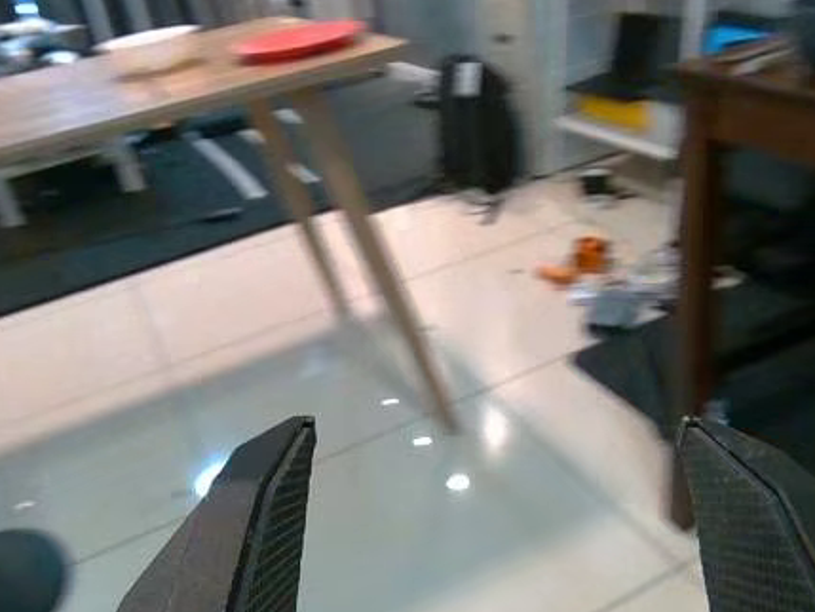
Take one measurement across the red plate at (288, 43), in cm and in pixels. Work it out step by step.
True size ≈ 18.1 cm
Opposite edges: (235, 54), (364, 28)
Apparent size = √((364 − 235)² + (54 − 28)²) = 132 px
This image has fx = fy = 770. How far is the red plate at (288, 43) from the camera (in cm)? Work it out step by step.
Distance from the camera = focal length × true size / apparent size = 770 × 18.1 / 132 = 105.6 cm
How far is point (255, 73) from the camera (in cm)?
99.6
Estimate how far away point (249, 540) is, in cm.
7.9
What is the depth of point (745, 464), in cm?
9.1
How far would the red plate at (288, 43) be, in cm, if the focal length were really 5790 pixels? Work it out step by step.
Distance from the camera = focal length × true size / apparent size = 5790 × 18.1 / 132 = 793.9 cm
